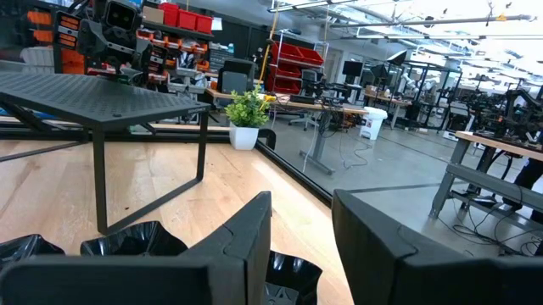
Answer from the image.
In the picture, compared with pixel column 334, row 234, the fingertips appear higher.
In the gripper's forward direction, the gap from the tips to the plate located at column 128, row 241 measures 151 millimetres.
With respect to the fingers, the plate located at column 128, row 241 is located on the left.
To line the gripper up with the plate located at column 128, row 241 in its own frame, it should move 170 millimetres left and 141 millimetres down.
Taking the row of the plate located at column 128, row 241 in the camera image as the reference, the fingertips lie above it.
